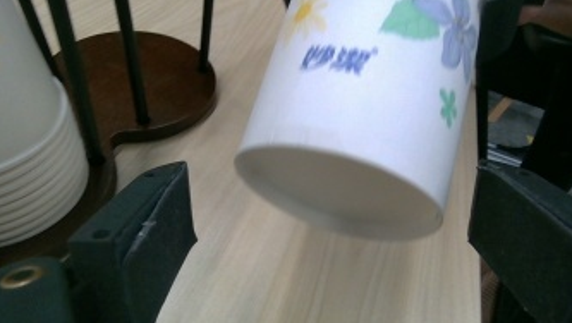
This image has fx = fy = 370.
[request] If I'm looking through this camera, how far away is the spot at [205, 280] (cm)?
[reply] Around 17.9 centimeters
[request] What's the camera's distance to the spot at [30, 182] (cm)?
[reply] Around 14.9 centimeters
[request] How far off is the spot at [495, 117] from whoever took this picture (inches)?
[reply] Around 55.0 inches
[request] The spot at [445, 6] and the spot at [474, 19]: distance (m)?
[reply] Around 0.012 meters
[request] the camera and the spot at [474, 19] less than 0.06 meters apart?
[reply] Nope
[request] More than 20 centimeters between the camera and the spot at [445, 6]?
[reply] Nope
